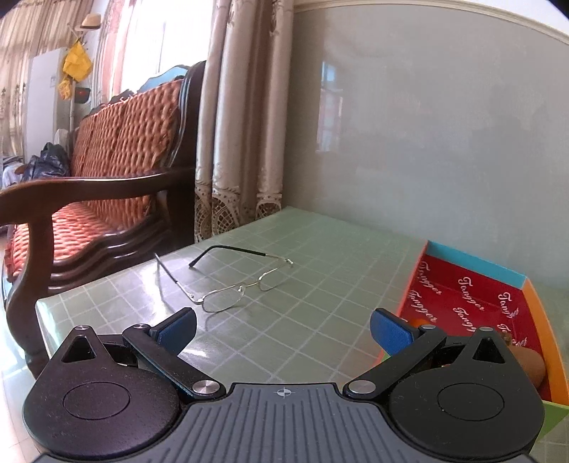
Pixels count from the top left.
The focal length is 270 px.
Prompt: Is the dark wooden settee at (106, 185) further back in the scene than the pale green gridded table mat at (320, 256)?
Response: yep

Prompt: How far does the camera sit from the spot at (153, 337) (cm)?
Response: 9.0cm

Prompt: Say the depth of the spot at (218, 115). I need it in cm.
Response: 54.3cm

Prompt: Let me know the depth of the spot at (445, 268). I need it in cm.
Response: 33.0cm

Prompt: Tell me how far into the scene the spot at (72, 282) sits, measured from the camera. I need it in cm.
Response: 48.9cm

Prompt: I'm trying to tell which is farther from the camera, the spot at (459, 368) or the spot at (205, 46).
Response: the spot at (205, 46)

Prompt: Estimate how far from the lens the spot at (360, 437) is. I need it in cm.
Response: 4.4cm

